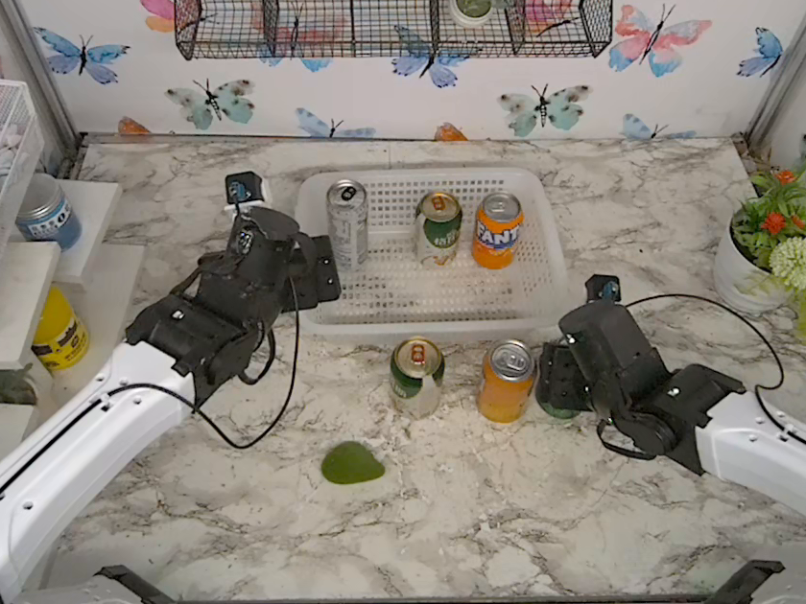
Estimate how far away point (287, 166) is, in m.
1.203
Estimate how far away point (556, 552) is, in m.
0.822
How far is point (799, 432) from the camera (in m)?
0.541
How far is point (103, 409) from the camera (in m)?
0.495
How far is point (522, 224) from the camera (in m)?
0.992
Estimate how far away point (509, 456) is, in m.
0.890
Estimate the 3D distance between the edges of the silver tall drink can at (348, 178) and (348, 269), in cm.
14.1
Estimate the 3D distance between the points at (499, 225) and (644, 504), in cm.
38.1
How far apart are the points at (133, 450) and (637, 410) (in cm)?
41.7
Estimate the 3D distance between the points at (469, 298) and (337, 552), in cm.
38.1
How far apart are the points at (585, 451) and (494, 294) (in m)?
0.242
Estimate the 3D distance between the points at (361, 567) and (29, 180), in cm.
57.1
